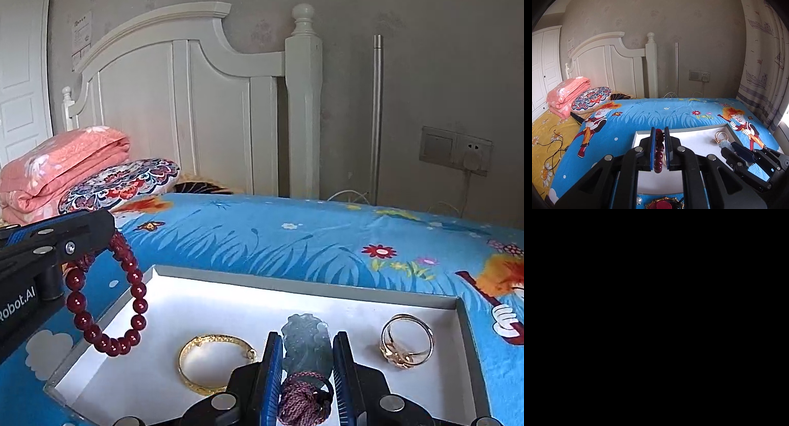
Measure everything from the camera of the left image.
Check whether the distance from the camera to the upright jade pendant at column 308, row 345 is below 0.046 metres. No
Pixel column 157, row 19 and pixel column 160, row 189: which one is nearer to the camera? Of pixel column 157, row 19 and pixel column 160, row 189, the lower depth value goes to pixel column 160, row 189.
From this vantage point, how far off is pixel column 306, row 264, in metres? Along the camera's viewing axis, pixel column 306, row 264 is 0.343 metres out.
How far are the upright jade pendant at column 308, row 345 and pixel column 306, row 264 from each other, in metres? The 3D distance between the upright jade pendant at column 308, row 345 and pixel column 306, row 264 comes to 0.236 metres.
